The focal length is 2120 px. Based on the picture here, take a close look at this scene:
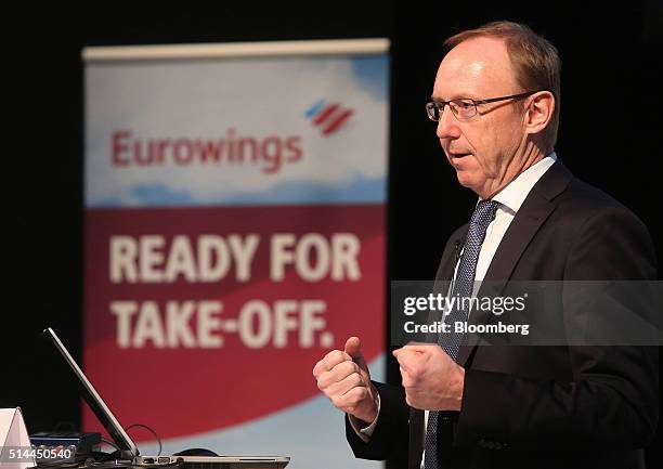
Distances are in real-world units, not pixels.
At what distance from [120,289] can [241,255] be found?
1.95ft

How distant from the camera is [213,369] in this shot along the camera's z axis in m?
9.37

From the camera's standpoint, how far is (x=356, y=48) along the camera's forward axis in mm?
9187

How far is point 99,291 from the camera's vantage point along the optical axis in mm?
9562

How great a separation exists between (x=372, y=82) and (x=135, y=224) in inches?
50.4

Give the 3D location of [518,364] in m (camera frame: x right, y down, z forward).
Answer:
(0.34, 0.23, 3.82)

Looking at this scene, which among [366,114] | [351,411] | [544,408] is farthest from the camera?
[366,114]

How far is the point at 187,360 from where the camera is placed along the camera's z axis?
9414 mm

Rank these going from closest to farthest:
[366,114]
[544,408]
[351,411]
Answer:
[544,408] < [351,411] < [366,114]

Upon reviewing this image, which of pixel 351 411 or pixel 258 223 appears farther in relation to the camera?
pixel 258 223

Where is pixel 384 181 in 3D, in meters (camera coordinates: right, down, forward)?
(0.23, -0.23, 9.09)

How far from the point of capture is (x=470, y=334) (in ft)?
13.0

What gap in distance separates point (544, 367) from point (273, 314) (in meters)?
5.49

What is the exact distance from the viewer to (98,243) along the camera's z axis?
31.4 feet

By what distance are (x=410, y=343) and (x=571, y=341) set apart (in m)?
0.29

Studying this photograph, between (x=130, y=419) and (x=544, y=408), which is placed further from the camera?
(x=130, y=419)

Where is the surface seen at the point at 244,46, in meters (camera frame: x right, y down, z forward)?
(-0.39, -0.83, 9.37)

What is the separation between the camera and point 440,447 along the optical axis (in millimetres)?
4055

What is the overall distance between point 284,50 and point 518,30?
16.7ft

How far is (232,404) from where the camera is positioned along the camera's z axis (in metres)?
9.37

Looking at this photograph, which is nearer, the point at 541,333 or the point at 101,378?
the point at 541,333

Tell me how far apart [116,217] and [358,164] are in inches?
46.6

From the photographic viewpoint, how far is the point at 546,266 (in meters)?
3.86
